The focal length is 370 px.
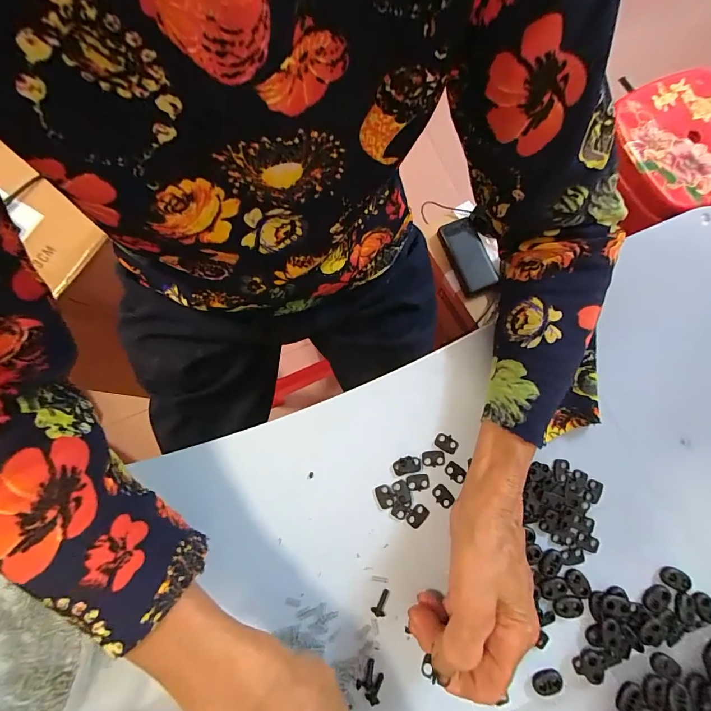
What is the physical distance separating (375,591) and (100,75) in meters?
0.37

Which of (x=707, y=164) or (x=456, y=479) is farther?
(x=707, y=164)

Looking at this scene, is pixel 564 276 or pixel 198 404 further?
pixel 198 404

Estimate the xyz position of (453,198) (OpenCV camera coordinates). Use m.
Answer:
(0.303, -0.487, 1.136)

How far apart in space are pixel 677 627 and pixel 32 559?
0.42m

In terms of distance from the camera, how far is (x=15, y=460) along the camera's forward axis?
0.18m

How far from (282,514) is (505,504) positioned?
0.17 meters

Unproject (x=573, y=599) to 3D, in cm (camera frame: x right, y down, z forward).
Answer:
(16.8, 18.8, 28.3)

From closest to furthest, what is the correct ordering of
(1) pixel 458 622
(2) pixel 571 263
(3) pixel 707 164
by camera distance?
(1) pixel 458 622
(2) pixel 571 263
(3) pixel 707 164

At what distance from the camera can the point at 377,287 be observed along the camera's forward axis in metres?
0.44

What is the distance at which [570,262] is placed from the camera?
0.26 meters

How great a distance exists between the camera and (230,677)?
0.637ft

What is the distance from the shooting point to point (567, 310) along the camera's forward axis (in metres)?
0.27

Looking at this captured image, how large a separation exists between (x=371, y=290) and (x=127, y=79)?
0.30 meters

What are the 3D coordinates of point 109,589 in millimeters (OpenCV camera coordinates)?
(-126, 120, 188)

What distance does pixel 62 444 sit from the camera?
20.4cm

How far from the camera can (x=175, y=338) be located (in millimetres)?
428

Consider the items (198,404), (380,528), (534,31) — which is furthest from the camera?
(198,404)

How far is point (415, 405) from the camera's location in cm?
31.5

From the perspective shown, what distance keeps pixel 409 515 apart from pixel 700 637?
0.759 feet

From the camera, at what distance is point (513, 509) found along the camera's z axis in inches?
9.41

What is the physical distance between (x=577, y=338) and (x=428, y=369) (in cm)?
11.4

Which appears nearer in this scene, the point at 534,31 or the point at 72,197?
the point at 534,31
